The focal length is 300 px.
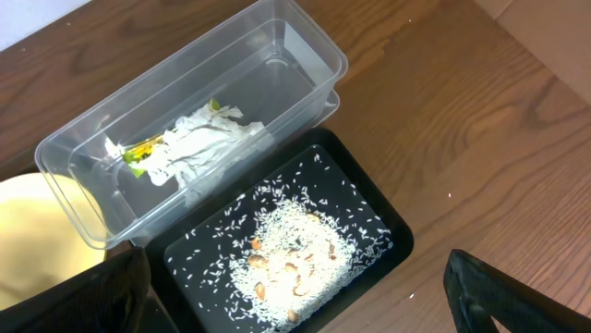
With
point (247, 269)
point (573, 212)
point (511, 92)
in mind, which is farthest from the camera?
point (511, 92)

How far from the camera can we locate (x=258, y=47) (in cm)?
40.6

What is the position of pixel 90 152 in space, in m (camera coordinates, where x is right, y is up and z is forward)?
(-0.235, 0.015, 0.345)

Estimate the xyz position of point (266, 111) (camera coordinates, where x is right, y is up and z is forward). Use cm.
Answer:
(-3.6, 7.5, 41.7)

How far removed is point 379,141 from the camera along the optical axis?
0.411 m

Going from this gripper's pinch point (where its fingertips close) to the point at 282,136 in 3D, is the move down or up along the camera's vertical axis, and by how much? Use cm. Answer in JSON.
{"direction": "up", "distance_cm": 7.1}

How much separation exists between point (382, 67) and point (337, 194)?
20.2 centimetres

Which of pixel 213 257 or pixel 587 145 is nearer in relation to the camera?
pixel 213 257

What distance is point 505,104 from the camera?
42.7 centimetres

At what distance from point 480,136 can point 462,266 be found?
1.306ft

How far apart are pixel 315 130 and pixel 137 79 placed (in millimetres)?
212

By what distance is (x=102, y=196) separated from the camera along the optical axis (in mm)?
352

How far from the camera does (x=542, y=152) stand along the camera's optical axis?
1.344ft

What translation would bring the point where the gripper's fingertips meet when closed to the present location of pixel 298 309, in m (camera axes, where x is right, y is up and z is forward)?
(0.007, -0.135, 0.258)

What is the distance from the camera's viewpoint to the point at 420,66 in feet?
1.445

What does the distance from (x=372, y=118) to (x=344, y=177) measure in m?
0.094

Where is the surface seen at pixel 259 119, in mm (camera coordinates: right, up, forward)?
(-46, 63, 415)

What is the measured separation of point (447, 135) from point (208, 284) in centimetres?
37.0

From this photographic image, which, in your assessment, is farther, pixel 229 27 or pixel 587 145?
pixel 587 145

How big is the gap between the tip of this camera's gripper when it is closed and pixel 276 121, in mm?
234

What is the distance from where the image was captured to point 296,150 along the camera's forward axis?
0.398m

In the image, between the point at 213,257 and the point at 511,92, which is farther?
the point at 511,92

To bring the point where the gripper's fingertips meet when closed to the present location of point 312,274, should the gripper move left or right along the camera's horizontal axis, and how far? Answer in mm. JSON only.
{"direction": "right", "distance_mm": 24}

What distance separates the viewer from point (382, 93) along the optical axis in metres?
0.428

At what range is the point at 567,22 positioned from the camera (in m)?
0.406

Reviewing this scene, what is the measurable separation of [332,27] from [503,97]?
0.885ft

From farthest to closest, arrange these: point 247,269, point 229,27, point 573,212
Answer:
point 573,212, point 247,269, point 229,27
